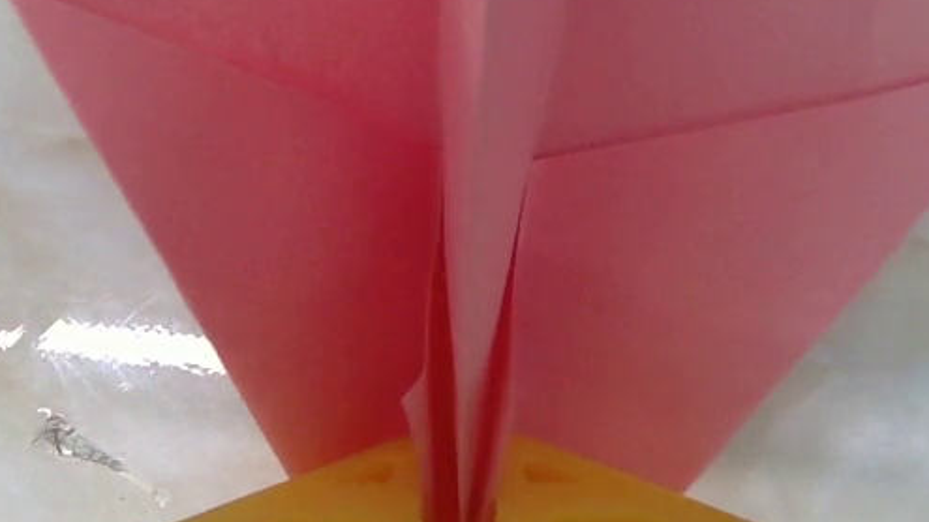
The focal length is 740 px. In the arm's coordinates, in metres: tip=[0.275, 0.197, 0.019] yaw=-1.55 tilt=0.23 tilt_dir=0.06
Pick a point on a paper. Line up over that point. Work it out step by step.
Paper: pixel (518, 74)
Going straight down, the gripper lands at: (463, 469)
Offset right in the picture ≈ 0.007 m
Offset up in the picture ≈ 0.049 m
Picture right, in the arm's axes = (cos(yaw), sin(yaw)) = (cos(-1.55), sin(-1.55)) = (0.021, -1.000)
Picture up, in the arm's axes = (-sin(yaw), cos(yaw)) = (1.000, 0.021)
Move = offset right · picture right + offset up · picture up = 0.007 · (0.021, -1.000) + 0.049 · (1.000, 0.021) = (0.049, -0.006) m
Goal = tip + move = (0.275, 0.197) + (0.049, -0.006) = (0.324, 0.191) m
Length of the move = √(0.049² + (-0.006)²) = 0.049 m
Lined up before the move (within 0.02 m)? 0.049 ≥ 0.02, so no
